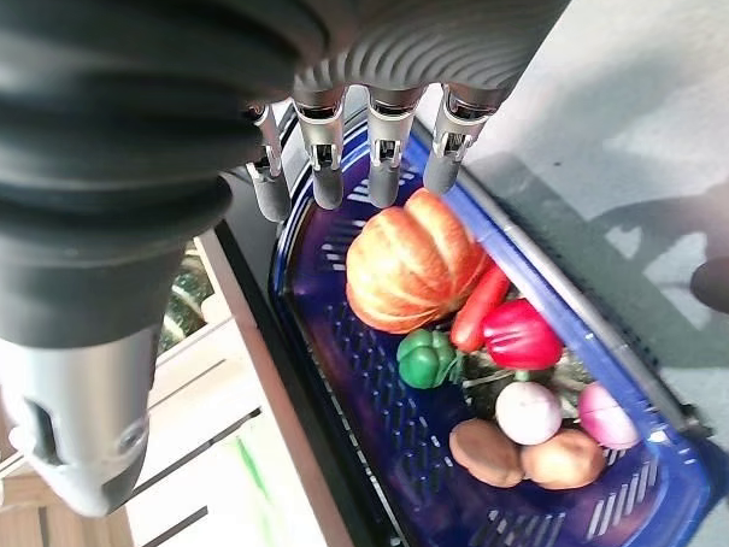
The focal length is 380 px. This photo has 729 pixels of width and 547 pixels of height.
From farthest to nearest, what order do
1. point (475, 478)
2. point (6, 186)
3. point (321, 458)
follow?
point (475, 478)
point (321, 458)
point (6, 186)

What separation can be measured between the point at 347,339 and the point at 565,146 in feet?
1.509

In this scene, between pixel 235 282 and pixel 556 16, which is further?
pixel 235 282

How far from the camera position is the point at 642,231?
0.563m

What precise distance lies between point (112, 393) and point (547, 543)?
0.440 m

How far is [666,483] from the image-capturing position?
251mm

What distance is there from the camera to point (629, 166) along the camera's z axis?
57.8 centimetres

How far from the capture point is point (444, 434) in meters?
0.520

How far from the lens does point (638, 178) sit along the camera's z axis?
571mm

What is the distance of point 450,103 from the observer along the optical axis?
0.126 m

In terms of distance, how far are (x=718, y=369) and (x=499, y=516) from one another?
348mm

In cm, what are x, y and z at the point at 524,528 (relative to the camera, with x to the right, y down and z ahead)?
(17.0, 27.1, 40.1)

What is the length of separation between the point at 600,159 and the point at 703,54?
0.537ft

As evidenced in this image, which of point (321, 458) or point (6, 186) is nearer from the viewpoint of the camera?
point (6, 186)

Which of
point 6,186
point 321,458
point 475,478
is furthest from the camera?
point 475,478

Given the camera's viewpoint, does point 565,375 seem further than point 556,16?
Yes

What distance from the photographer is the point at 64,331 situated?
52mm

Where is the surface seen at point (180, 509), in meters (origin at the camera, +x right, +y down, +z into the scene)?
(-0.261, 0.334, 0.523)

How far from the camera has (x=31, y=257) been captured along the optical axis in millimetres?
46

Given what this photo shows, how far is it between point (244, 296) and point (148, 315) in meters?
0.471

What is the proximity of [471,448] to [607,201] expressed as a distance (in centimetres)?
41.2

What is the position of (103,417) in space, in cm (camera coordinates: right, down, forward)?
(-4.4, 2.4, 6.3)

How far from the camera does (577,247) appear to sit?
616 millimetres
